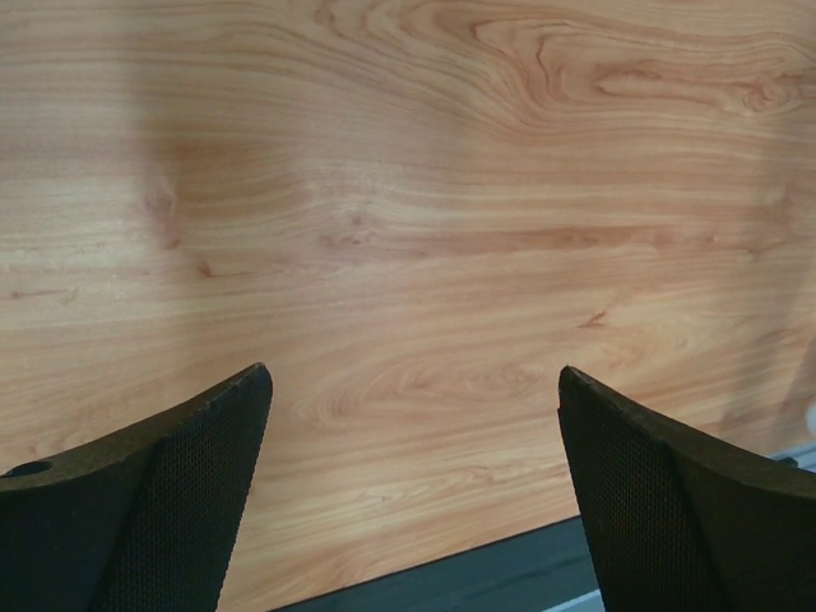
- Left or right of the claw is the black strip at column 510, row 575?
- The black strip at column 510, row 575? right.
- What's the forward offset of the black strip at column 510, row 575 from the fingertips along the tool axis?
- Roughly 1.1 inches.
